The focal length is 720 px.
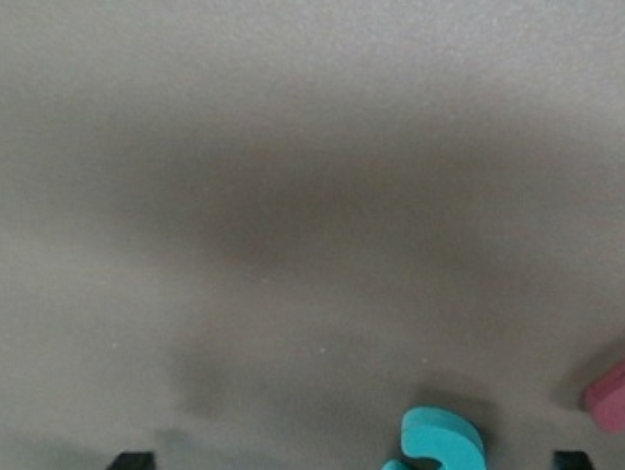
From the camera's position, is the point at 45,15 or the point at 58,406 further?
the point at 58,406

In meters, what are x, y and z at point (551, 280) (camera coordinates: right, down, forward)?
(0.050, 0.009, 0.146)

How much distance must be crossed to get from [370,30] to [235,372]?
0.078m

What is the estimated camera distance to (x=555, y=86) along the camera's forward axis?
0.134 meters

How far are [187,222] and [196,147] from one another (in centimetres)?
1.6

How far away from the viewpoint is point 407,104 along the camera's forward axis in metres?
0.139

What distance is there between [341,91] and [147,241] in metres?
0.051

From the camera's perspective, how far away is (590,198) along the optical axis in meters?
0.140

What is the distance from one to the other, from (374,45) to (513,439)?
91 millimetres

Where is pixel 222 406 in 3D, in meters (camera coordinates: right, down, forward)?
(-0.019, 0.037, 0.162)

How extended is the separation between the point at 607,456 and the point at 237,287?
9.0 centimetres

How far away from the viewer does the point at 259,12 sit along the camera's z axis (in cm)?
13.7

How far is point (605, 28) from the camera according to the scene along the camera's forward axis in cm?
13.0

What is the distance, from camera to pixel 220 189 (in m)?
0.148

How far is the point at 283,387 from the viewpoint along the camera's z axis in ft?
0.524

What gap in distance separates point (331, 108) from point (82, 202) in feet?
0.180

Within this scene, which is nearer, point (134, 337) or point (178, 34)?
point (178, 34)

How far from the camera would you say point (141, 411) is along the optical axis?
0.165m

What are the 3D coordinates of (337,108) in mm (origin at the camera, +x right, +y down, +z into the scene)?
(5, -25, 140)

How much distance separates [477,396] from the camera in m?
0.155

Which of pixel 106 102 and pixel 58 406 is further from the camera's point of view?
pixel 58 406
